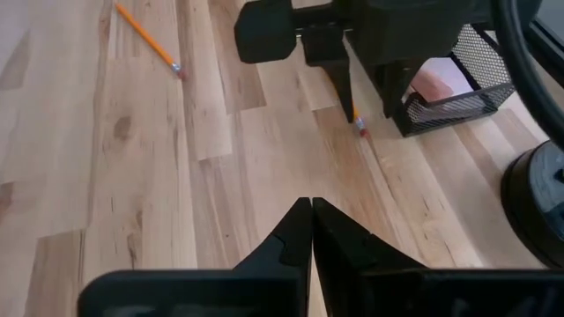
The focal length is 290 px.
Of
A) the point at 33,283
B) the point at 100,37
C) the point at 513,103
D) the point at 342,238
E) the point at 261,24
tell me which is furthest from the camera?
the point at 100,37

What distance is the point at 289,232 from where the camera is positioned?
0.074 m

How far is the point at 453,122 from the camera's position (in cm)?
28.4

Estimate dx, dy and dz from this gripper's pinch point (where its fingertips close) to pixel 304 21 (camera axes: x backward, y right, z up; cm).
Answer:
(-9.5, 0.2, 11.7)

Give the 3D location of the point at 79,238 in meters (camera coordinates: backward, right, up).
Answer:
(-0.239, -0.176, -0.067)

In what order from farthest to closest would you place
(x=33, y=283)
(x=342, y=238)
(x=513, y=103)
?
(x=513, y=103), (x=33, y=283), (x=342, y=238)

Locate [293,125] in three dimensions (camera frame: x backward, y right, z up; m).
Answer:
(-0.291, 0.007, 0.034)

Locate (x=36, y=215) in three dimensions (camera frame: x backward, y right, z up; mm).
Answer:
(-249, -222, -50)

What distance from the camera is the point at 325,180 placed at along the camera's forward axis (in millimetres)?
261

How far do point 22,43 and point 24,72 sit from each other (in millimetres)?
57

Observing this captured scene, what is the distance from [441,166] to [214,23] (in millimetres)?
321

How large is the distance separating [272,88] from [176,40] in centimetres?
14.9

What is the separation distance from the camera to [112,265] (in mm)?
228

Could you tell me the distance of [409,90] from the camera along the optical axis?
0.947 ft

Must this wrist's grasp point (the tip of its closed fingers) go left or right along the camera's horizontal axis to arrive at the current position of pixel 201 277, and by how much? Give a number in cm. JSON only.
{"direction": "left", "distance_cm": 2.1}

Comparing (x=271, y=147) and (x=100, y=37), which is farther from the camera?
(x=100, y=37)

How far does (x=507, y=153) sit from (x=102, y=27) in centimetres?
49.5

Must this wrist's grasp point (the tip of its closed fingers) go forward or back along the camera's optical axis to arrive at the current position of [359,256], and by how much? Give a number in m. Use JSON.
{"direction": "back", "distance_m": 0.047}

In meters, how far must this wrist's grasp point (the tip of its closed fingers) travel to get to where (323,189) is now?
0.149

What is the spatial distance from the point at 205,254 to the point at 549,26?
0.450 metres

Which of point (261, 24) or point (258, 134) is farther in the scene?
point (258, 134)

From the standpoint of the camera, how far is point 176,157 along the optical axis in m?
0.276

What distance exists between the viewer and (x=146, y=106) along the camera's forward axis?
30.7 cm

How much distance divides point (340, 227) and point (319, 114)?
0.230 meters

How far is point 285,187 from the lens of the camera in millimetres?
259

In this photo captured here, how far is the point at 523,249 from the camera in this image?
228mm

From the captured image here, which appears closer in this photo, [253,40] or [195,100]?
[253,40]
